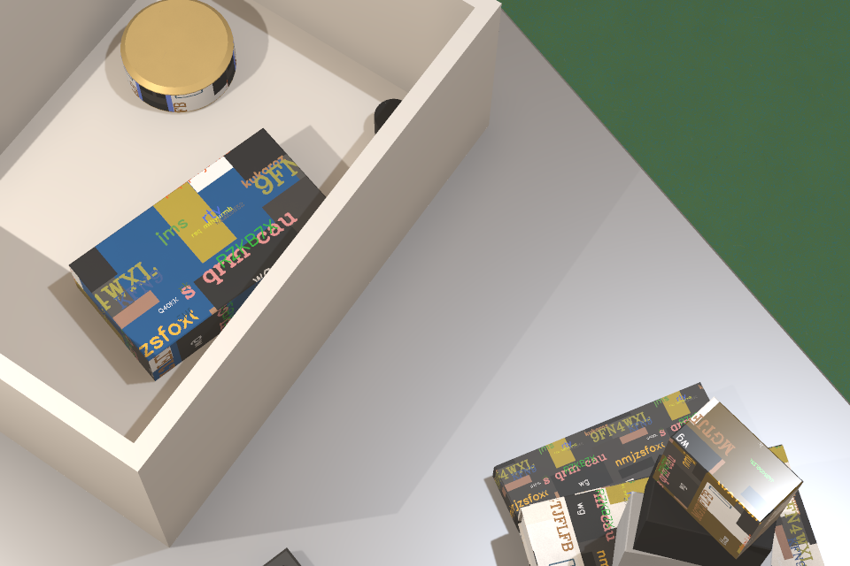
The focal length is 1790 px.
<question>What distance separates the box near <197, 253> from the camera?</question>
<answer>1.27 m</answer>
<question>distance camera the surface at <105, 384></question>
<answer>1.27 m</answer>
<question>How far does the camera sit from the surface at <325, 187>?</question>
<answer>1.34 m</answer>
<question>Distance to the can near <178, 55> exceeds distance to the surface at <297, 244> by how much?</question>
<answer>0.21 m</answer>
